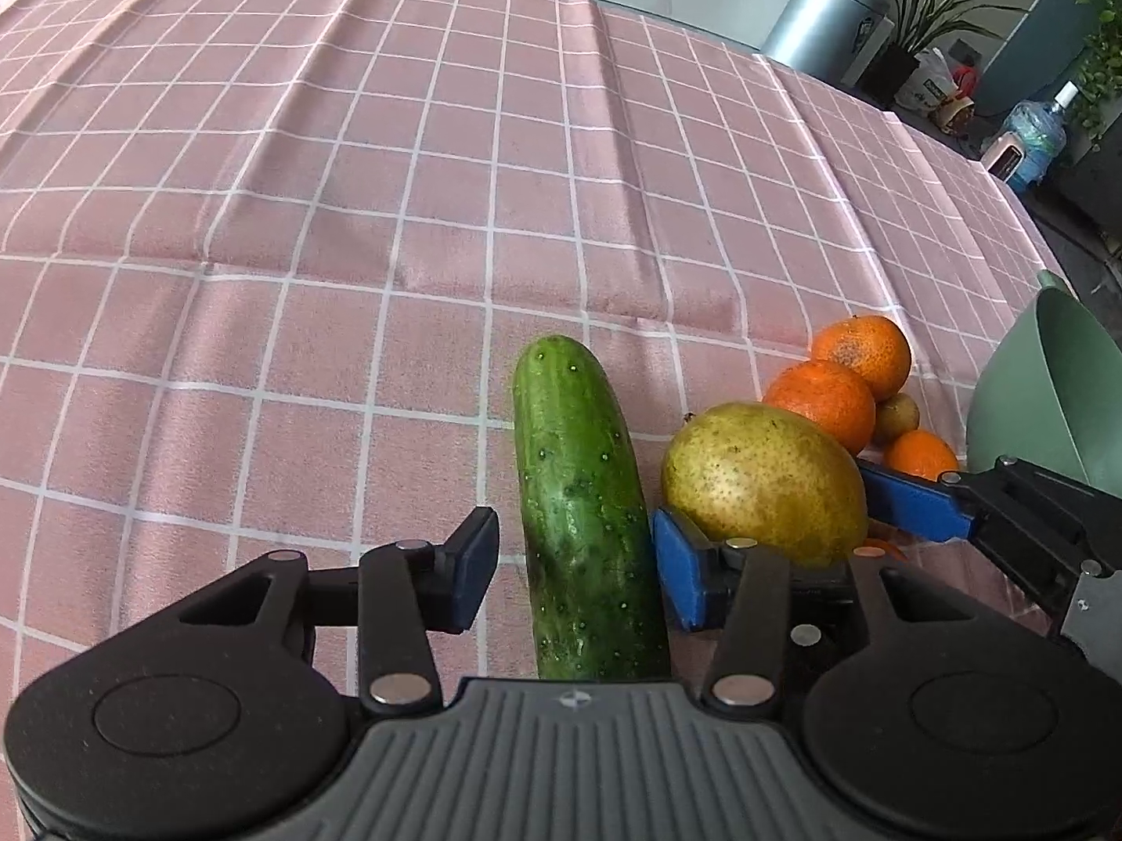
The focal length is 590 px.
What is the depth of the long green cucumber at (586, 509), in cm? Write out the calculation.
True size ≈ 3.4 cm
Edge pixels: (522, 516), (645, 503)
Size in pixels = √((645 − 522)² + (516 − 503)²) = 124 px
Distance = focal length × true size ÷ size in pixels = 590 × 3.4 ÷ 124 = 16.2 cm
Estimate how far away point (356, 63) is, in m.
0.285
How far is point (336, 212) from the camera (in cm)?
22.5
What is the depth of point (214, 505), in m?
0.154
